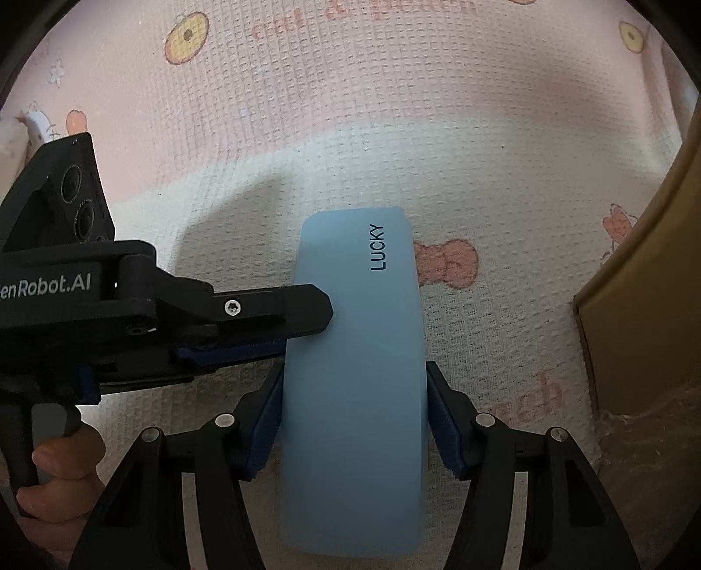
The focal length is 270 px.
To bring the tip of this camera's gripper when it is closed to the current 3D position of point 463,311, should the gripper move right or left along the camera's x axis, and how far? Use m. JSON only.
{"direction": "right", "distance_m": 0.049}

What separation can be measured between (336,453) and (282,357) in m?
0.048

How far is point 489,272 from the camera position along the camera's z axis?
118 mm

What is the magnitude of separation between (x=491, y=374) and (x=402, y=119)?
17.6 centimetres

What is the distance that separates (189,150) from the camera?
0.632 ft

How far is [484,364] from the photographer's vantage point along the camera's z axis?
0.100 metres

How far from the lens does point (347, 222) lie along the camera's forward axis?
125 millimetres

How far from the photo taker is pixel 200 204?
176 millimetres

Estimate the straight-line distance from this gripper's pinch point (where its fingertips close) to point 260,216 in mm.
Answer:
106

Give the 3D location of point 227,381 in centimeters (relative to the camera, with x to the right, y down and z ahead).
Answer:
(-6.0, 4.3, 11.9)

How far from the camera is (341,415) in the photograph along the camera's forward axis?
0.089 meters

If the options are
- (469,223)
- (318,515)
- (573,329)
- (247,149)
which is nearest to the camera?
(318,515)

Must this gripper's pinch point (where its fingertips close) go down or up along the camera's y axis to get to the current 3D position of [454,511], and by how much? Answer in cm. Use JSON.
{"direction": "down", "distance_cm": 5.4}

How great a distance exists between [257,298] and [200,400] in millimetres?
79

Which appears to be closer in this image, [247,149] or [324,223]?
[324,223]

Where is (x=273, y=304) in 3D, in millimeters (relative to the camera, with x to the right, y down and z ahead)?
(-24, 4, 85)

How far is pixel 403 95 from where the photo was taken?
0.163 m

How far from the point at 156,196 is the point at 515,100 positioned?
336 mm

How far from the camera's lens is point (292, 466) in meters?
0.082

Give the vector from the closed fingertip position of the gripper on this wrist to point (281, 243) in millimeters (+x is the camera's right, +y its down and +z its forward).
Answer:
(-38, -64, 15)

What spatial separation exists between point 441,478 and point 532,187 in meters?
0.171

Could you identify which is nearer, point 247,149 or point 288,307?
point 288,307

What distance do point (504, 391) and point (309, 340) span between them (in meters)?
0.084

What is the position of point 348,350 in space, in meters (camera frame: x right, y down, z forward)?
(0.000, 0.021, 0.099)

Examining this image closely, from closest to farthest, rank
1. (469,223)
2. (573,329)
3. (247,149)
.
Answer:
(573,329)
(469,223)
(247,149)

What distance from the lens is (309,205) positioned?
0.507 feet
